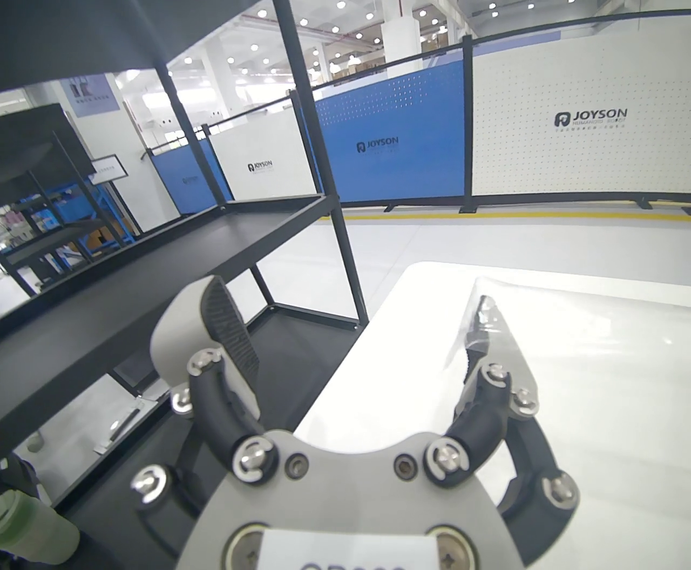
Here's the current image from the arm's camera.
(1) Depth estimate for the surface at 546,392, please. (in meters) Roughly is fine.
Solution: 0.22 m
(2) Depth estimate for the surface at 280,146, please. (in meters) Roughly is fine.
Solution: 2.55 m
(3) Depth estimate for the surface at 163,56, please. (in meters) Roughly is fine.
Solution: 0.46 m
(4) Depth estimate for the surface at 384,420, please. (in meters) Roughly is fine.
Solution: 0.23 m
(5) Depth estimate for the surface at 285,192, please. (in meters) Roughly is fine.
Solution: 2.85 m
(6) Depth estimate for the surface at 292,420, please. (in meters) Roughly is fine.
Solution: 0.52 m
